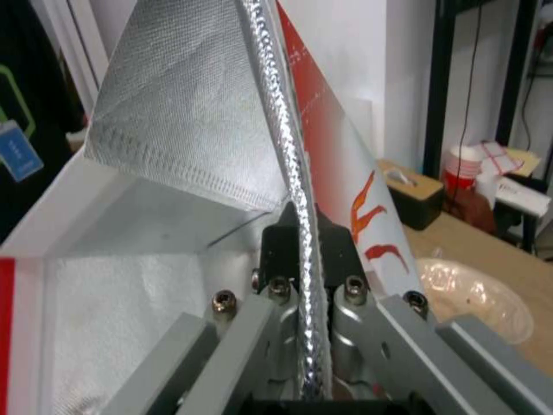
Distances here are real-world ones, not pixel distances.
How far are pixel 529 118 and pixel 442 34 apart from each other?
89.0 cm

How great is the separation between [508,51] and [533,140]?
0.463 m

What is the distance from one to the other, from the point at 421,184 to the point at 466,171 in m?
0.421

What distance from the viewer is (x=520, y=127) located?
1.294 meters

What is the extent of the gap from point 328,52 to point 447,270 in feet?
2.266

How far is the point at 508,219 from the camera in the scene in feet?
3.297

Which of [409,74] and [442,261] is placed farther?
[409,74]

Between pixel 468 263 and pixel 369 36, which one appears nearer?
pixel 468 263

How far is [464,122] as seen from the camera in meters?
1.107

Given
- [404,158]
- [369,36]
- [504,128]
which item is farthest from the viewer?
[504,128]

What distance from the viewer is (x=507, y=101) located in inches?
44.73

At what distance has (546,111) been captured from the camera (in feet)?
4.287

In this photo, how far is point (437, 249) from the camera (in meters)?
0.713

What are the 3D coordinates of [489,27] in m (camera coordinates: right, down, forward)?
(0.796, -0.508, 1.026)

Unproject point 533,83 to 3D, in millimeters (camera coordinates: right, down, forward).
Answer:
(1155, -424, 1233)

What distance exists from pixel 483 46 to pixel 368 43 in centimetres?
54.7

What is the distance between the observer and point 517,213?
100.3 cm

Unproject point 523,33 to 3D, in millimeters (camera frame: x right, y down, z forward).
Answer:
(927, -494, 1032)

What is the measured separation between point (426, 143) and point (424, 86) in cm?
14.8

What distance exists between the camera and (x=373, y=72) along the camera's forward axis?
2.799 ft

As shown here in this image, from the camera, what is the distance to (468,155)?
3.549ft

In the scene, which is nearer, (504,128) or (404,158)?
(404,158)

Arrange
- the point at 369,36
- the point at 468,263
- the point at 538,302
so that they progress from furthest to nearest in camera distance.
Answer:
the point at 369,36
the point at 468,263
the point at 538,302
